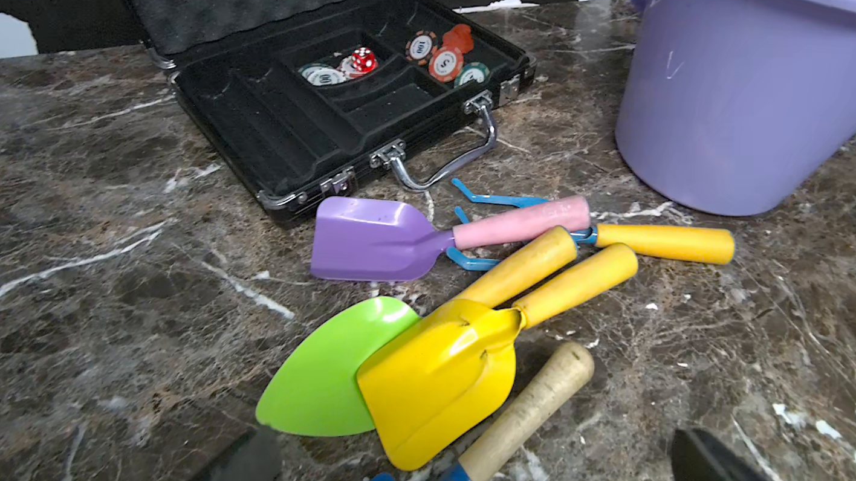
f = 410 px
For a vector drawn from the green spade at <324, 368> to the blue rake at <488, 197> in image coordinates, does its horizontal component point left or right?
=> right
Would the part of the open black case at <280, 130> be in the half of this photo touching the neighbouring image if the neighbour went on the right?
=> no
Would the part of the open black case at <280, 130> survive a crop that discards the left half of the image?
=> no
